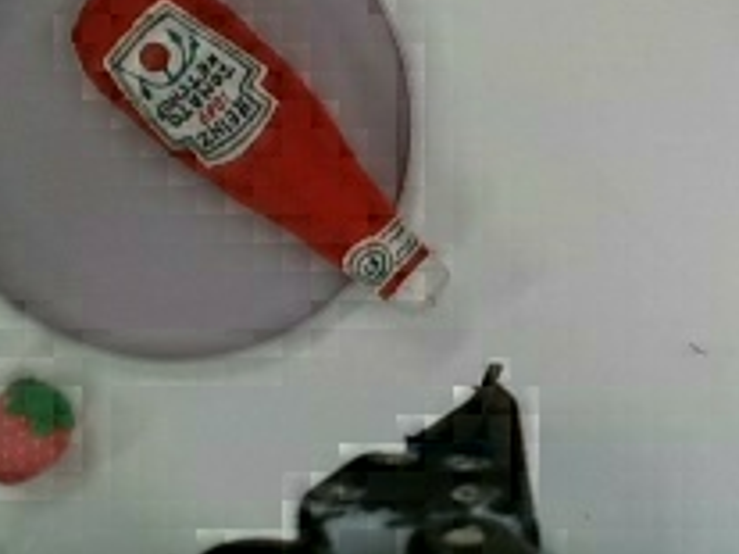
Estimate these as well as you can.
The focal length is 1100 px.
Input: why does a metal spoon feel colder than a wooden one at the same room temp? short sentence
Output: Metal conducts heat away from your hand faster than wood does.
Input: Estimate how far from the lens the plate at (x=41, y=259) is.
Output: 552 mm
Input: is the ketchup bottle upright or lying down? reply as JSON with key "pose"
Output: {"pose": "lying down"}
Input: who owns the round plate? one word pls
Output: Unknown
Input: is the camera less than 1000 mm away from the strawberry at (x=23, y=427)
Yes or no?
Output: Yes
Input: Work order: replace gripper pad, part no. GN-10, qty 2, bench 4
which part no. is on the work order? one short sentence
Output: The part number is GN-10.
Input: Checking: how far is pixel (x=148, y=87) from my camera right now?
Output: 501 mm
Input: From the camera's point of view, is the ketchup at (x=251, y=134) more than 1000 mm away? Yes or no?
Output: No
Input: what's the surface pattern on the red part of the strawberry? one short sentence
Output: It has small light dots scattered over the red.
